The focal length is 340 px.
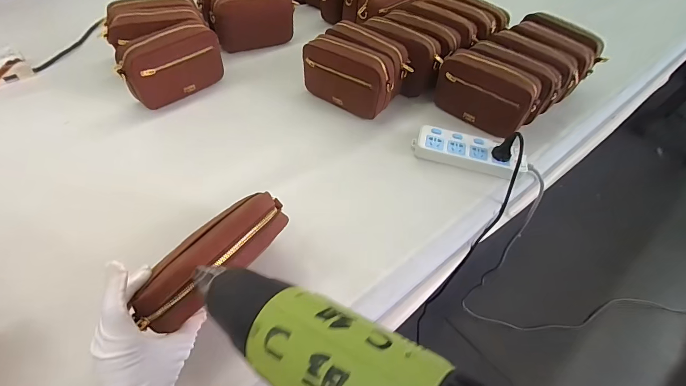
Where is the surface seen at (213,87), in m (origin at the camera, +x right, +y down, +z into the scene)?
(-0.283, -0.232, 0.749)

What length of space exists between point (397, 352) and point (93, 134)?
2.377 ft

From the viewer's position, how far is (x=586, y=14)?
3.513 feet

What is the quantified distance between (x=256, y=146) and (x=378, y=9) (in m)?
0.452

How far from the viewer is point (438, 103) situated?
734mm

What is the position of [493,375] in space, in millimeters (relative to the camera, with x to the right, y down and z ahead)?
(509, 613, 1148)

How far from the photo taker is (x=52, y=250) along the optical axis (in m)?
0.520

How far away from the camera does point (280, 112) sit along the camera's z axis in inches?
29.14

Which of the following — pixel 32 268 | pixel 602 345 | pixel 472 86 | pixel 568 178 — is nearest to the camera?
pixel 32 268

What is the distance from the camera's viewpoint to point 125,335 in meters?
0.318

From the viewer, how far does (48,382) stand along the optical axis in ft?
1.328

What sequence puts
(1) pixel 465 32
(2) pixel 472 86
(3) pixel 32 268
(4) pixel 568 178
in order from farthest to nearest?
(4) pixel 568 178
(1) pixel 465 32
(2) pixel 472 86
(3) pixel 32 268

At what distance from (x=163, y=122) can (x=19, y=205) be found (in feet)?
0.890

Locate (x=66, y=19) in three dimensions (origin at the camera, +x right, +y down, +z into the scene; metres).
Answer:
(-0.709, -0.447, 0.878)

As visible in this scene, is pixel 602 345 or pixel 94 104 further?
pixel 602 345

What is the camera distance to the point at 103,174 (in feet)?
2.060

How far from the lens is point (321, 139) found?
711 mm

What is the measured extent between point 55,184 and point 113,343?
428 mm

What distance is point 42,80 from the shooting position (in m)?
0.741

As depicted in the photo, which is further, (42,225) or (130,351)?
(42,225)

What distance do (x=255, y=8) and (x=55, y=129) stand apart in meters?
0.478

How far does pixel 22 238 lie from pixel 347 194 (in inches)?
20.49

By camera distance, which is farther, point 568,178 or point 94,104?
point 568,178
